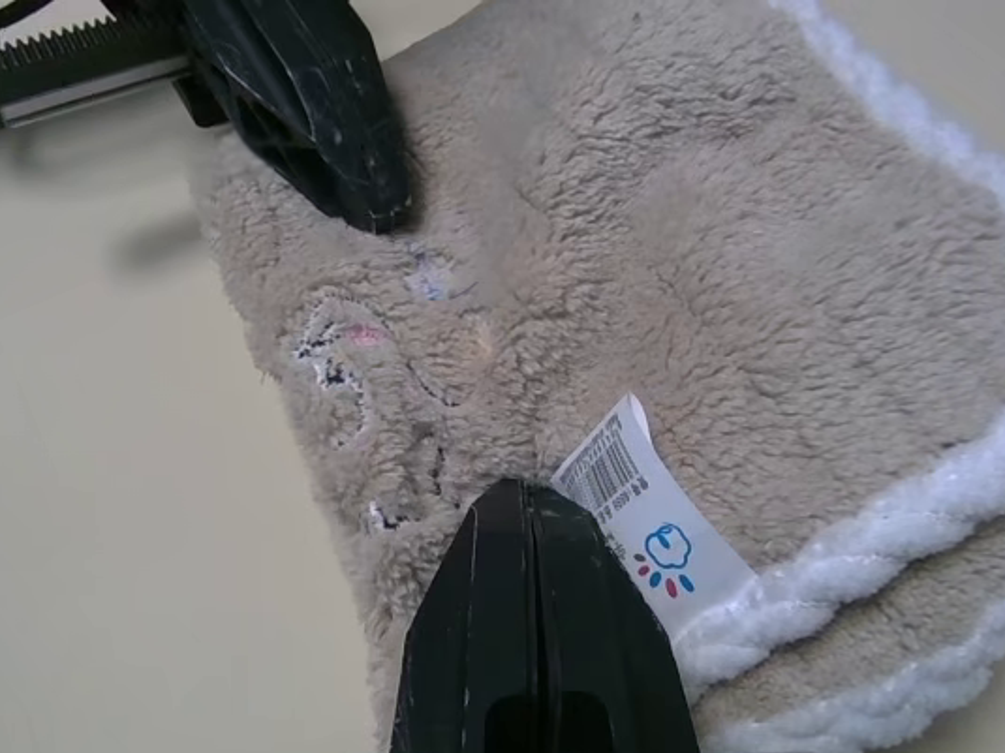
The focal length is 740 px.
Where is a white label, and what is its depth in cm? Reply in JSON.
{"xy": [682, 564], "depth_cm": 10.5}
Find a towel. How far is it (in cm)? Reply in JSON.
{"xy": [690, 205], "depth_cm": 13.0}
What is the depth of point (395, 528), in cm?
11.9
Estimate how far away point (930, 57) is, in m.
0.215
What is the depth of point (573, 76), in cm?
14.7
